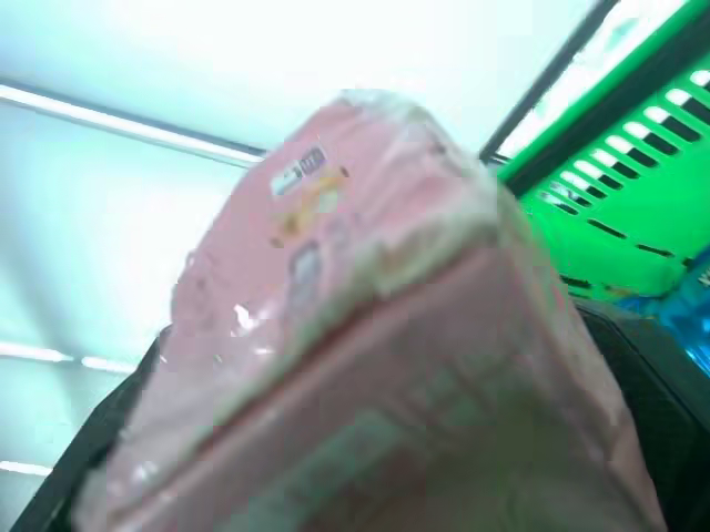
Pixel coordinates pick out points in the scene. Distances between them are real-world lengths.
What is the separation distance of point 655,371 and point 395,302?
42 millimetres

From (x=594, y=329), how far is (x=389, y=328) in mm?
39

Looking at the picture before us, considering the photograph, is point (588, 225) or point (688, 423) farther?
point (588, 225)

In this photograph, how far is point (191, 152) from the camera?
81.6cm

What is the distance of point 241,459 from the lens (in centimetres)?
5.5

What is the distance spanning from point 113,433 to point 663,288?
1.214 ft

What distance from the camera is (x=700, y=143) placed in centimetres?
24.2

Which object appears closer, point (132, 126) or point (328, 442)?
point (328, 442)

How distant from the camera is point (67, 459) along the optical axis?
67mm

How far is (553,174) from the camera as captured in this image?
29.6 centimetres

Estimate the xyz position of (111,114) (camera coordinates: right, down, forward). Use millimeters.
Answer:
(-445, -281, 790)

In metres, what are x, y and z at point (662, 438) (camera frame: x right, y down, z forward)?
(0.044, 0.024, 0.061)

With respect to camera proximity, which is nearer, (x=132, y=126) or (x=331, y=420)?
(x=331, y=420)

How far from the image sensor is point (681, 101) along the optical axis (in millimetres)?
230

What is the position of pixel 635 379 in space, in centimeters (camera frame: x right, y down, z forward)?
(4.3, 1.7, 6.6)

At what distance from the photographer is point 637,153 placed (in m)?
0.264

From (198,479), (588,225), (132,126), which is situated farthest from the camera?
(132,126)

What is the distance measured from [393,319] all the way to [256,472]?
2.6 cm

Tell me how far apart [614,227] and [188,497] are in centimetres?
33.1

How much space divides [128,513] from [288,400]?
26 millimetres

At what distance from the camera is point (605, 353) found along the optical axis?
7.0cm

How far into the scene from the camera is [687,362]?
0.065 metres

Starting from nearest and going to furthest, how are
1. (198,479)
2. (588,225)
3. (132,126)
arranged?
(198,479) < (588,225) < (132,126)
